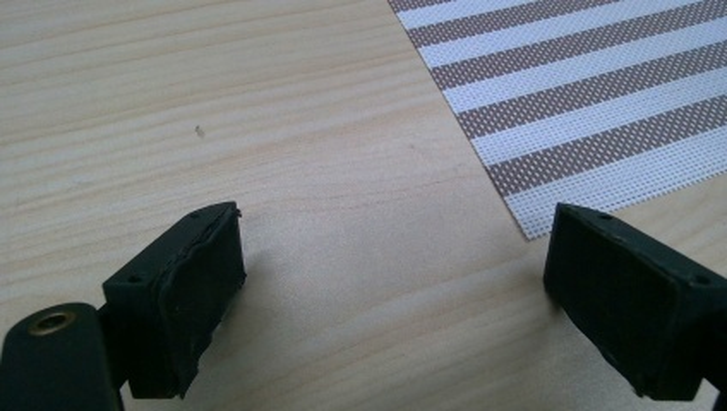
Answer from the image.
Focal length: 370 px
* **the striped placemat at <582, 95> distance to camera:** 13.2cm.
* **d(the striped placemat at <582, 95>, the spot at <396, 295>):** 10.0cm.
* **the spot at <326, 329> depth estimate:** 9.6cm.
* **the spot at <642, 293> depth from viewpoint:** 6.1cm.
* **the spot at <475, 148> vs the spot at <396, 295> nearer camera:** The spot at <396, 295>.
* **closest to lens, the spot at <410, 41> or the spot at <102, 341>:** The spot at <102, 341>.
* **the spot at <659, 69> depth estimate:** 13.8cm.
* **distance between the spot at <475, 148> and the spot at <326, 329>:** 7.3cm.
